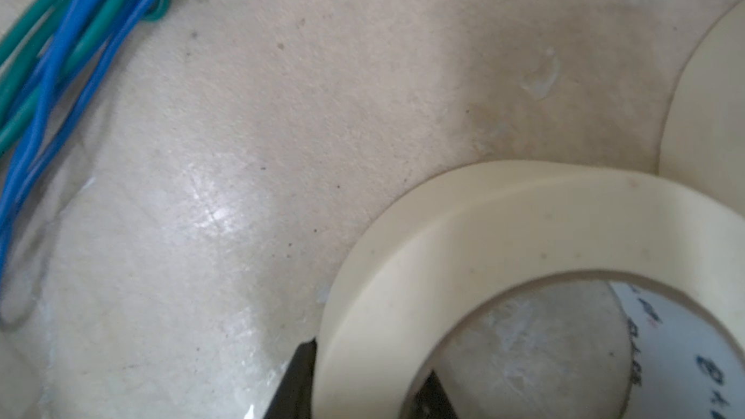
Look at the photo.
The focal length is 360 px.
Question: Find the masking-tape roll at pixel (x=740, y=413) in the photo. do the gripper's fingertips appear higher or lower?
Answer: higher

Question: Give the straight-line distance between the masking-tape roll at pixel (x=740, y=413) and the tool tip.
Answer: 8.3 centimeters

